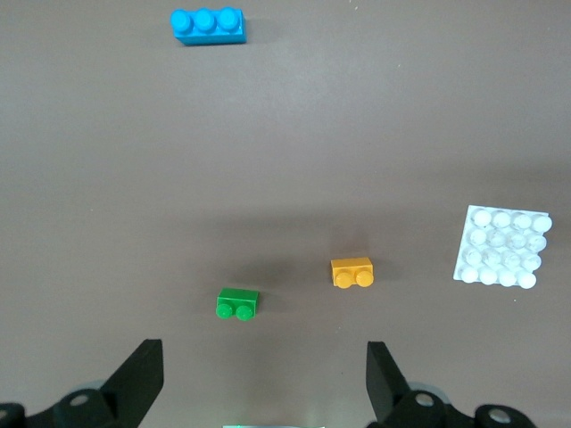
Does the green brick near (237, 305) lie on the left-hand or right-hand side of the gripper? The answer is left.
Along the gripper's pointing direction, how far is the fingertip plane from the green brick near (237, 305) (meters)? Around 0.379 meters forward.
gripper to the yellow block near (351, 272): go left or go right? The answer is right.
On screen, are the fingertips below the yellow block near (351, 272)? Yes.
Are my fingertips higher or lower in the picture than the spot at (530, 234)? In the picture, the fingertips appear lower than the spot at (530, 234).
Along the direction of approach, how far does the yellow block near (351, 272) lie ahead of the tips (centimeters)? That'd be 37.0 centimeters.
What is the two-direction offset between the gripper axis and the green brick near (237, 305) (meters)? You'd move 0.071 meters left and 0.111 meters down.
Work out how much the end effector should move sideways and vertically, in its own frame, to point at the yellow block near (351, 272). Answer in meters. Shift 0.109 meters right and 0.055 meters down.
